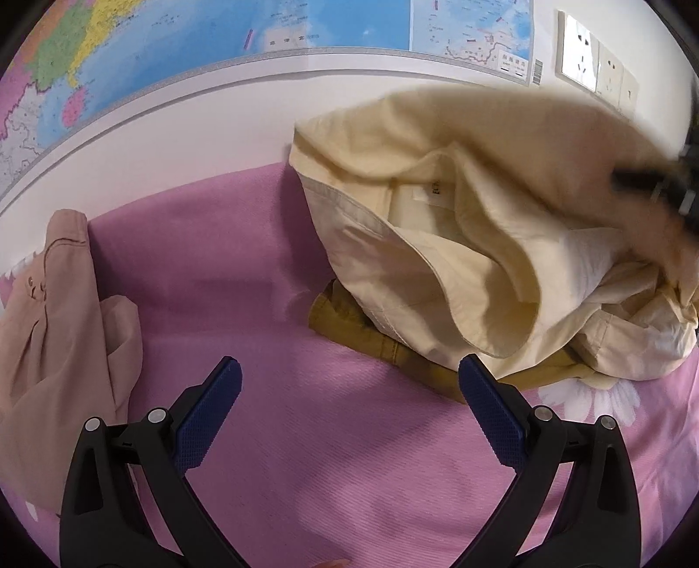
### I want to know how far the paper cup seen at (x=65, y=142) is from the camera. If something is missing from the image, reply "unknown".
unknown

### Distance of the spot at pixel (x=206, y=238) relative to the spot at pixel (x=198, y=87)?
5.4 in.

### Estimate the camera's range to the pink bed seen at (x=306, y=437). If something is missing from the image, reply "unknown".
4.9 in.

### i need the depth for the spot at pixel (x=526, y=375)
5.2 in.

